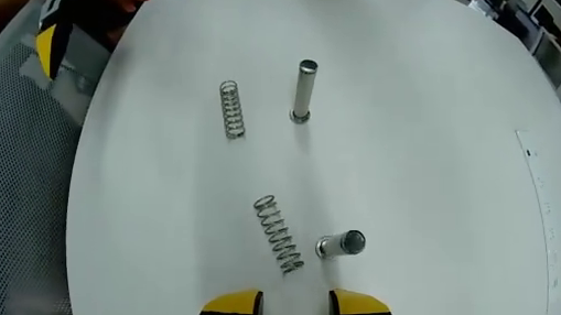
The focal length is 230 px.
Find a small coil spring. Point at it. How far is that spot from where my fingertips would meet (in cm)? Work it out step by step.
Where the fingertips would meet: pixel (294, 298), depth ≈ 12.5 cm
Small coil spring: pixel (280, 239), depth ≈ 15.2 cm
Ahead = object depth − fingertip depth = 15.2 − 12.5 = 2.7 cm
Right of the fingertips ≈ -0.9 cm
Down from the fingertips ≈ -3.0 cm
Total distance = √(ahead² + right² + down²) = √(2.7² + (-0.9)² + (-3.0)²) = 4.1 cm
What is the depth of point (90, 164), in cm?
16.2
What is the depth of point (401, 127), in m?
0.190
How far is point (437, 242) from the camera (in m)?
0.159
